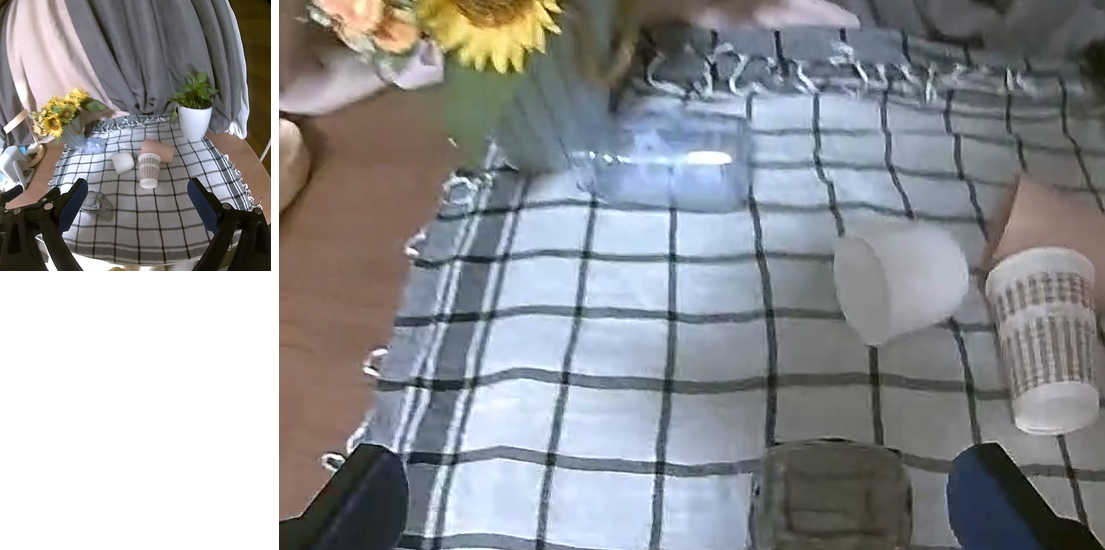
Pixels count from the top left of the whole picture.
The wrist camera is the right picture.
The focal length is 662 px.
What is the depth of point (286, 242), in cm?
49.2
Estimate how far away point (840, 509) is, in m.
0.227
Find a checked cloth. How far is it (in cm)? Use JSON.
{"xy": [576, 350], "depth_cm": 39.0}
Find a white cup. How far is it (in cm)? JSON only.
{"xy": [899, 282], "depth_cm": 34.3}
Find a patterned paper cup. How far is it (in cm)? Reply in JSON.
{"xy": [1044, 339], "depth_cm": 31.3}
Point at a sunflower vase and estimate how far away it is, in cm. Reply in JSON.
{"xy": [512, 7], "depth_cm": 34.4}
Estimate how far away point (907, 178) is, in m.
0.488
